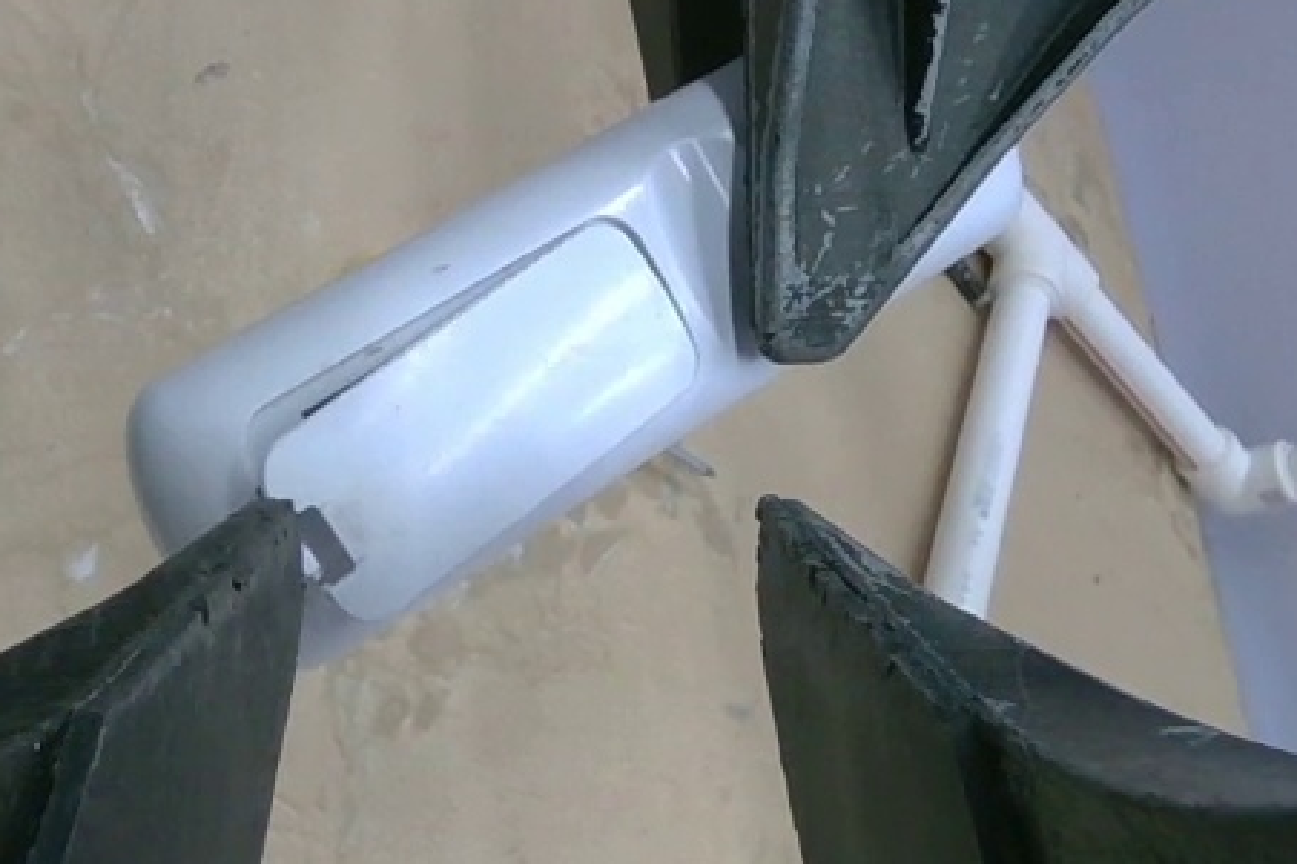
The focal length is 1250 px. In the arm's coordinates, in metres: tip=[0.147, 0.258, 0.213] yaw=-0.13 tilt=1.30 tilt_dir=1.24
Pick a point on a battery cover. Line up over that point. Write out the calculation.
Battery cover: at (500, 383)
Spot straight below the gripper: (449, 556)
Gap right in the image ≈ 0.001 m
Gap up in the image ≈ 0.021 m
Image right, in the arm's axes = (cos(yaw), sin(yaw)) = (cos(-0.13), sin(-0.13)) = (0.992, -0.130)
Image up, in the arm's axes = (-sin(yaw), cos(yaw)) = (0.130, 0.992)
Move = gap right × image right + gap up × image up = 0.001 × (0.992, -0.130) + 0.021 × (0.130, 0.992) = (0.004, 0.021) m
Target = tip + move = (0.147, 0.258) + (0.004, 0.021) = (0.151, 0.279) m
Length of the move = √(0.004² + 0.021²) = 0.021 m
Already lined up (within 0.02 m)? 0.021 ≥ 0.02, so no
